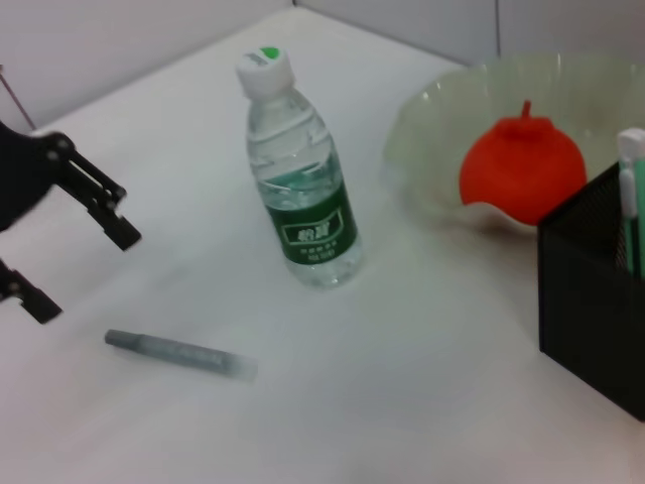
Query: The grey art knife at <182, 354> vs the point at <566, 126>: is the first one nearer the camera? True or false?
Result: true
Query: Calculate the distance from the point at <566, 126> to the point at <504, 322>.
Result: about 21.4 centimeters
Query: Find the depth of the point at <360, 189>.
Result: about 54.3 centimeters
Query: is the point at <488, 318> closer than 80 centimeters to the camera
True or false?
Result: true
